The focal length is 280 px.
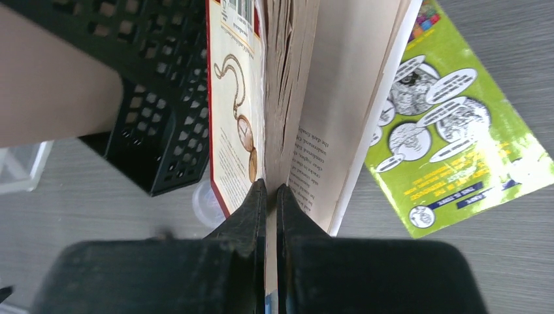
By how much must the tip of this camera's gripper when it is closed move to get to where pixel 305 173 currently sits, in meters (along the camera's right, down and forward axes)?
(0.019, -0.008, 0.014)

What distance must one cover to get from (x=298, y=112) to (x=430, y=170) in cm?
19.5

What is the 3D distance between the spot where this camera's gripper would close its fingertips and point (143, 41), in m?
0.156

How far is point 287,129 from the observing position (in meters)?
0.129

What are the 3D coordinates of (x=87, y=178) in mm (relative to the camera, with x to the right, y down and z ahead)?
(-343, 36, 502)

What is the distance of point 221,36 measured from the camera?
0.546 ft

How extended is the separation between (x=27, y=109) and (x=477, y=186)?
43.6 centimetres

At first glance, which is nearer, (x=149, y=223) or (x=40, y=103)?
(x=40, y=103)

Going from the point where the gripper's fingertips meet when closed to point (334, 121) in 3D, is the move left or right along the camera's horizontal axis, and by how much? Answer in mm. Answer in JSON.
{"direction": "right", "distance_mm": 31}

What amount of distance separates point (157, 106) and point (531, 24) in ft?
1.347

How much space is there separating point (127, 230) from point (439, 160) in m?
0.477

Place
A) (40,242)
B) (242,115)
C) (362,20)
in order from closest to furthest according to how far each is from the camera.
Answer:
1. (362,20)
2. (242,115)
3. (40,242)

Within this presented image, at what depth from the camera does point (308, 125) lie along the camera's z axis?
0.495 feet

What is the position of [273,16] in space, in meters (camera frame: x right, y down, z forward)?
(-0.002, -0.053, 0.105)

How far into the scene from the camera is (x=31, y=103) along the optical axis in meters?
0.277

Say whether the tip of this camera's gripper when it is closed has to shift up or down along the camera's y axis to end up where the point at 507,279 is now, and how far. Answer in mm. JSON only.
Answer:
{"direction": "down", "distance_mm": 103}

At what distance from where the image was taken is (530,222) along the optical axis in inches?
10.43

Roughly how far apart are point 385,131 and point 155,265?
0.279 meters

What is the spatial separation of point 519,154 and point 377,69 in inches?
8.09

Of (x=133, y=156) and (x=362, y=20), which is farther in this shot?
(x=133, y=156)

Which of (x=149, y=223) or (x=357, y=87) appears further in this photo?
(x=149, y=223)

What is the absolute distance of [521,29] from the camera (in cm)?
25.0

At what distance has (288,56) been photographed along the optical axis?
11.4cm

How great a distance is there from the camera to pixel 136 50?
0.210 meters

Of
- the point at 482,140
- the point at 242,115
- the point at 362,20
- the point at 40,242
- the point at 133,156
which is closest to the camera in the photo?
the point at 362,20

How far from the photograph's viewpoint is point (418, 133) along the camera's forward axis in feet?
0.880

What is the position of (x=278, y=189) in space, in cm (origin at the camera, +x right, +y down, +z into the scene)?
(0.0, 1.5, 13.1)
